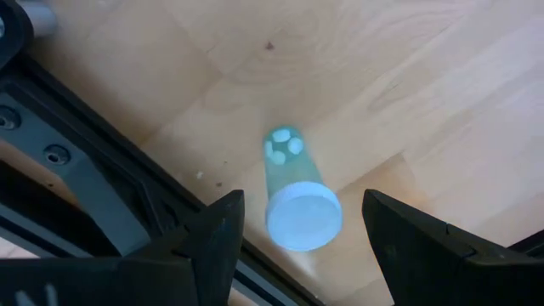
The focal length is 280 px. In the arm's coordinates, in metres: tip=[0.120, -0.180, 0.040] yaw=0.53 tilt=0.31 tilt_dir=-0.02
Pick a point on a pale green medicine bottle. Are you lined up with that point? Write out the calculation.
Pale green medicine bottle: at (292, 191)
Going straight down, the gripper lands at: (299, 204)
Gap right in the picture: about -0.006 m
Gap up in the picture: about 0.013 m
Picture right, in the arm's axes = (cos(yaw), sin(yaw)) = (cos(0.53), sin(0.53)) = (0.863, 0.506)
Picture up, in the arm's axes = (-sin(yaw), cos(yaw)) = (-0.506, 0.863)
Move = gap right * picture right + gap up * picture up = -0.006 * (0.863, 0.506) + 0.013 * (-0.506, 0.863) = (-0.012, 0.008) m
New position = tip + move = (0.120, -0.180) + (-0.012, 0.008) = (0.108, -0.172) m
Length of the move = sqrt((-0.012)^2 + 0.008^2) = 0.014 m
Lined up (within 0.02 m)? 0.014 < 0.02, so yes
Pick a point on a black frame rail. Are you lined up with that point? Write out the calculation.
Black frame rail: at (93, 195)
Going straight down, the gripper lands at: (299, 204)
Gap right in the picture: about -0.080 m
Gap up in the picture: about 0.002 m
Picture right, in the arm's axes = (cos(yaw), sin(yaw)) = (cos(0.53), sin(0.53)) = (0.863, 0.506)
Picture up, in the arm's axes = (-sin(yaw), cos(yaw)) = (-0.506, 0.863)
Move = gap right * picture right + gap up * picture up = -0.080 * (0.863, 0.506) + 0.002 * (-0.506, 0.863) = (-0.070, -0.039) m
New position = tip + move = (0.120, -0.180) + (-0.070, -0.039) = (0.050, -0.219) m
Length of the move = sqrt((-0.070)^2 + (-0.039)^2) = 0.080 m
Lined up (within 0.02 m)? 0.080 >= 0.02, so no
